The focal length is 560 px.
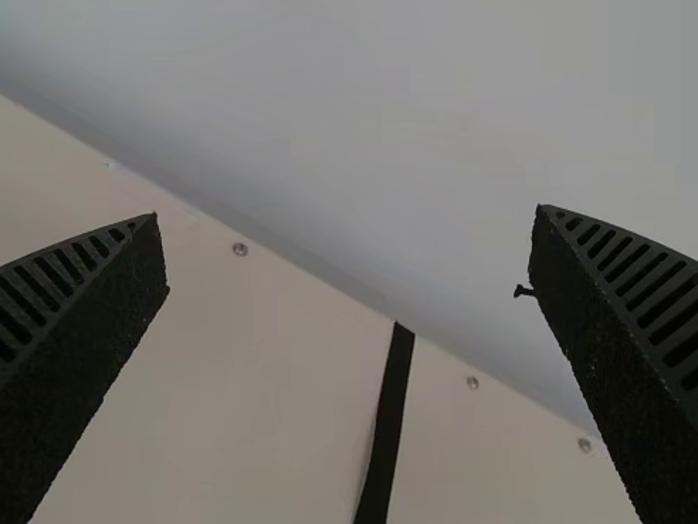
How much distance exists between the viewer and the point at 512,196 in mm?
493

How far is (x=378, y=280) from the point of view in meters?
0.57

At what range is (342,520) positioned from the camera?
387 mm

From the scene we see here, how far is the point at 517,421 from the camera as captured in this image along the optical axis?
1.747ft

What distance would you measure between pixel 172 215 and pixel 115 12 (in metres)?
0.18

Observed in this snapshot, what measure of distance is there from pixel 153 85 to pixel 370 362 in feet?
1.03

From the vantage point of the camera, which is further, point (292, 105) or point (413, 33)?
point (292, 105)

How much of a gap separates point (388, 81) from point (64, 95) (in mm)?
302

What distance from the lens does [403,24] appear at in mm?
427

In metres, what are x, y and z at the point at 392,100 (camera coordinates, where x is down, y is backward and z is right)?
(-0.137, -0.464, 0.037)

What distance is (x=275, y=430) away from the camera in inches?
16.00

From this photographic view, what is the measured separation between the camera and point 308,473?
397mm

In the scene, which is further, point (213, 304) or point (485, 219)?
point (485, 219)

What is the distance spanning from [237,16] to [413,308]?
0.32m

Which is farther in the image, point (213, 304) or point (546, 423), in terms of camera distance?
point (546, 423)

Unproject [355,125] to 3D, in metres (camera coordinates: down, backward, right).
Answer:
(-0.120, -0.485, 0.006)

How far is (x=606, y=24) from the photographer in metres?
0.40

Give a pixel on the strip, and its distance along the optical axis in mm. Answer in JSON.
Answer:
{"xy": [382, 460], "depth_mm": 431}
